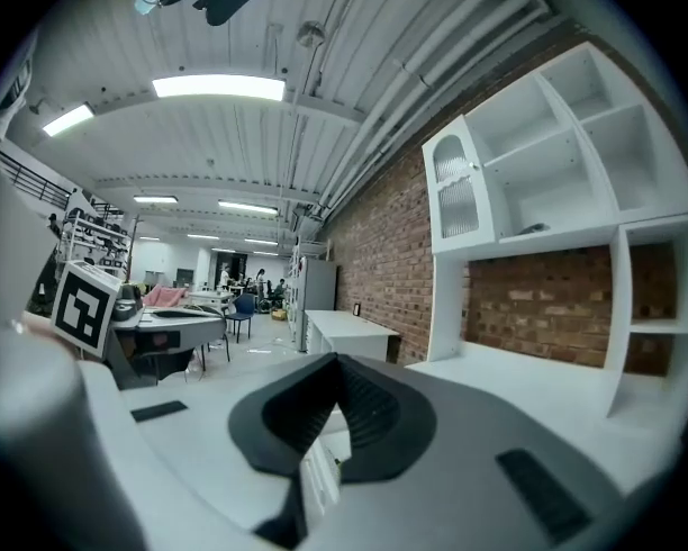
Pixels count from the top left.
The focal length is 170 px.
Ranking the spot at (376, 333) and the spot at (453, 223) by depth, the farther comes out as the spot at (376, 333).
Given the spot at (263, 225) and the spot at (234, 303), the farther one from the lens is the spot at (263, 225).
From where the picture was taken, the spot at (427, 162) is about 0.77 m away.
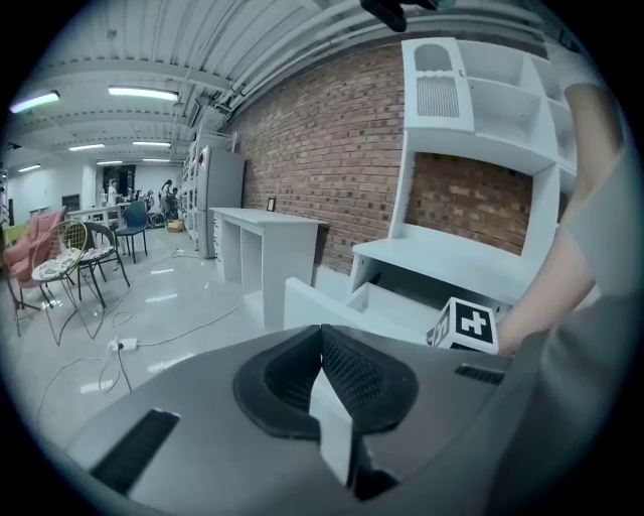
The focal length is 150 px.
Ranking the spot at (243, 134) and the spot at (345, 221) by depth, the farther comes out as the spot at (243, 134).
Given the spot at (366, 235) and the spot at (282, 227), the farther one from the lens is the spot at (366, 235).
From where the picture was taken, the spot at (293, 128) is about 1.30 m away.
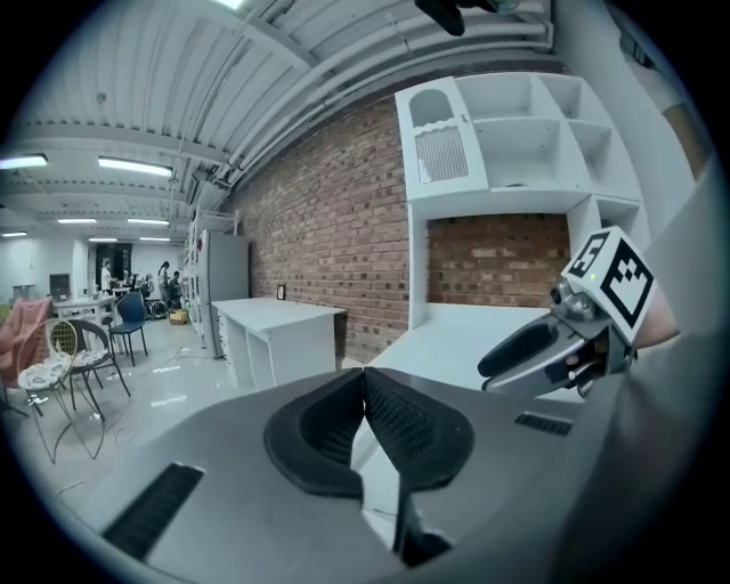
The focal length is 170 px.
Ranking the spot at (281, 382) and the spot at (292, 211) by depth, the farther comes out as the spot at (292, 211).
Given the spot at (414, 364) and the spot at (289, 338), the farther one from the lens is the spot at (289, 338).
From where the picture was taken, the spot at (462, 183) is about 0.51 m away.
